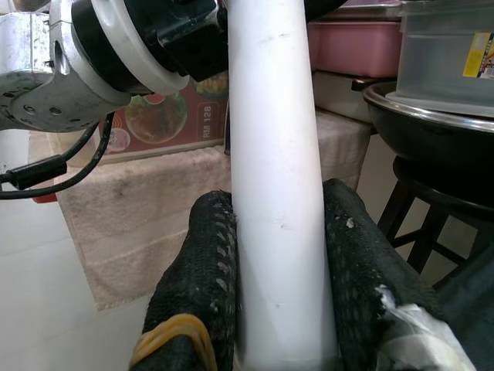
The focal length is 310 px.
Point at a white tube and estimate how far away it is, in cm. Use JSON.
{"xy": [287, 322], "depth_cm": 6.9}
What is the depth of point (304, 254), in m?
0.074
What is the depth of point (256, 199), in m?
0.080
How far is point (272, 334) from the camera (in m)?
0.069
